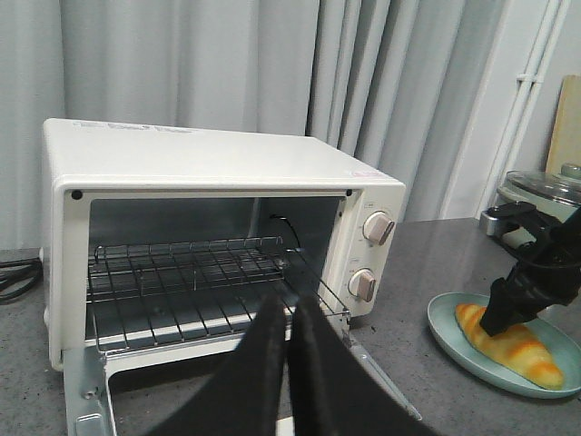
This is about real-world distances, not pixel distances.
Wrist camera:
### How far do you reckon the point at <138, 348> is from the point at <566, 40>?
Approximately 107.2 cm.

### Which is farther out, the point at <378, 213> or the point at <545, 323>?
The point at <545, 323>.

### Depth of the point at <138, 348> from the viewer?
Approximately 41.3 cm.

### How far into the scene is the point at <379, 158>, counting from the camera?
Approximately 88.1 cm.

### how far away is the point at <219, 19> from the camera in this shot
Approximately 64.3 cm.

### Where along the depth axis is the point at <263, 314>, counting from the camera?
Approximately 9.8 cm.

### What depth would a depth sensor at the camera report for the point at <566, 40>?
Approximately 100.0 cm.

